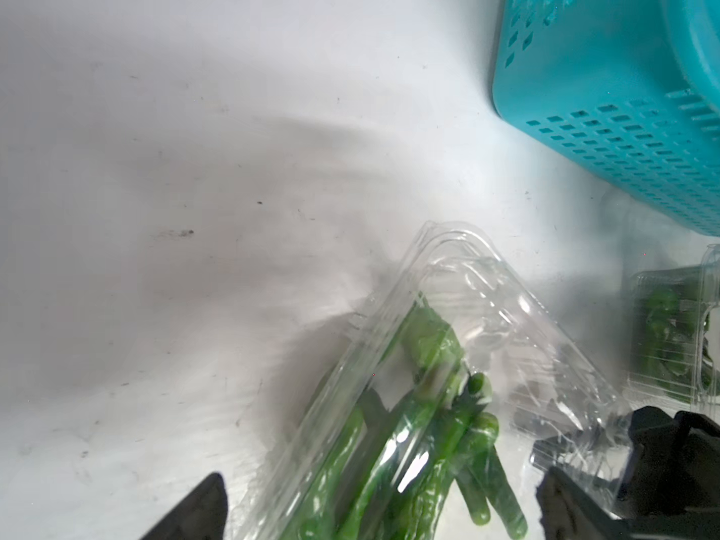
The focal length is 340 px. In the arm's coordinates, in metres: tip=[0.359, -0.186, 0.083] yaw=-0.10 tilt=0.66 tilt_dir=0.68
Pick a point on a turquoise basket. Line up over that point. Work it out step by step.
Turquoise basket: at (697, 65)
Spot straight below the gripper: (334, 442)
Error right in the picture ≈ 0.079 m
Error up in the picture ≈ 0.111 m
Picture right, in the arm's axes = (cos(yaw), sin(yaw)) = (cos(-0.10), sin(-0.10)) = (0.995, -0.100)
Picture up, in the arm's axes = (-sin(yaw), cos(yaw)) = (0.100, 0.995)
Move = error right × picture right + error up × picture up = 0.079 × (0.995, -0.100) + 0.111 × (0.100, 0.995) = (0.090, 0.103) m
Target = tip + move = (0.359, -0.186) + (0.090, 0.103) = (0.449, -0.083) m
Distance to move = √(0.090² + 0.103²) = 0.137 m
Already lined up (within 0.02 m)? 0.137 ≥ 0.02, so no
